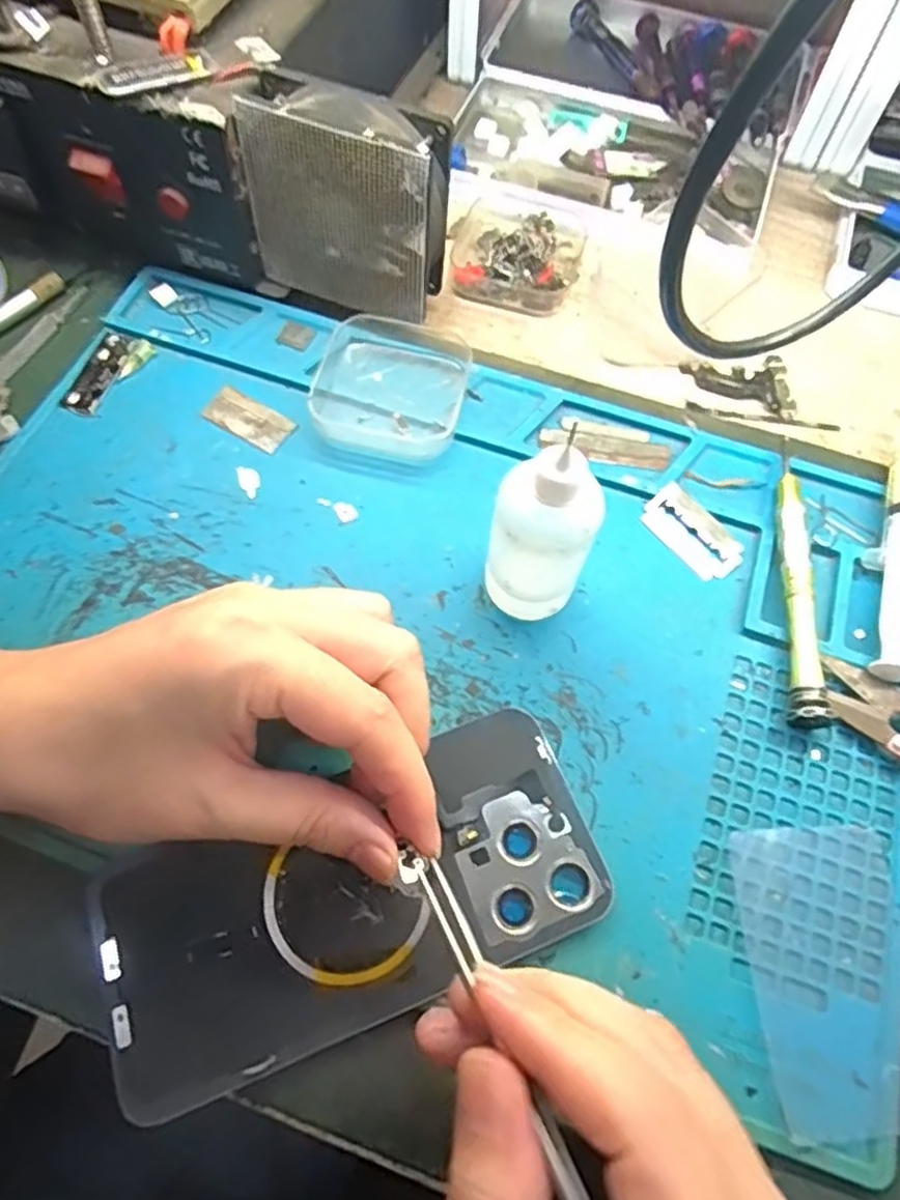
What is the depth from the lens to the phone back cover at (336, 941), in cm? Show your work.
Edge pixels: (107, 1005), (576, 805)
Actual span across the view ≈ 16.4 cm
Span in the image = √((576 - 107)² + (1005 - 805)²) = 510 px
Focal length ≈ 710 px
Depth = focal length × actual span / span in the image = 710 × 16.4 / 510 = 22.8 cm
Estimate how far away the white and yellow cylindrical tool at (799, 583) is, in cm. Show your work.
Edge pixels: (794, 475), (811, 728)
Actual span across the view ≈ 9.9 cm
Span in the image = √((811 - 794)² + (728 - 475)²) = 254 px
Depth = focal length × actual span / span in the image = 710 × 9.9 / 254 = 27.7 cm
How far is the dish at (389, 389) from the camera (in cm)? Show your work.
Edge pixels: (314, 374), (460, 412)
Actual span across the view ≈ 6.6 cm
Span in the image = √((460 - 314)² + (412 - 374)²) = 151 px
Depth = focal length × actual span / span in the image = 710 × 6.6 / 151 = 31.0 cm
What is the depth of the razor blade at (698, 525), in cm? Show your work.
Edge pixels: (652, 497), (733, 571)
Actual span across the view ≈ 4.5 cm
Span in the image = √((733 - 652)² + (571 - 497)²) = 110 px
Depth = focal length × actual span / span in the image = 710 × 4.5 / 110 = 29.0 cm
